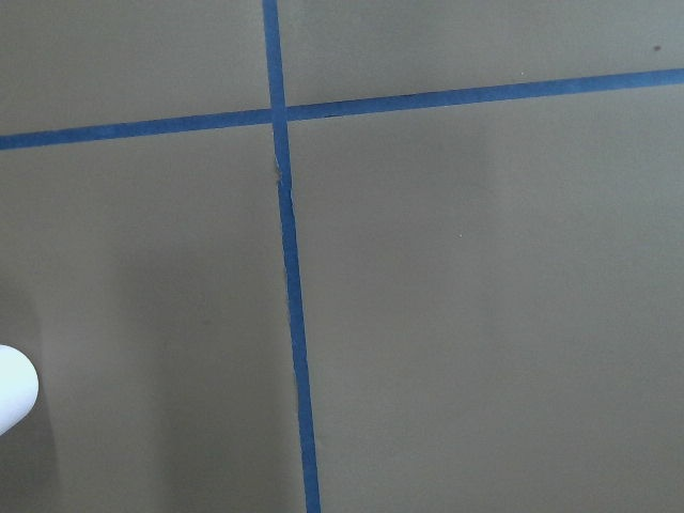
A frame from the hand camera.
point (316, 174) distance from lens (inches) ... 13.4
point (148, 254) depth (inches) ... 13.5
line length point (618, 418) to point (562, 188) (inches) ... 6.4
point (157, 119) camera depth (inches) ... 13.4
point (618, 418) distance from lens (inches) ... 13.4
distance camera to point (144, 145) (inches) ... 13.5
point (562, 188) depth (inches) ... 13.3
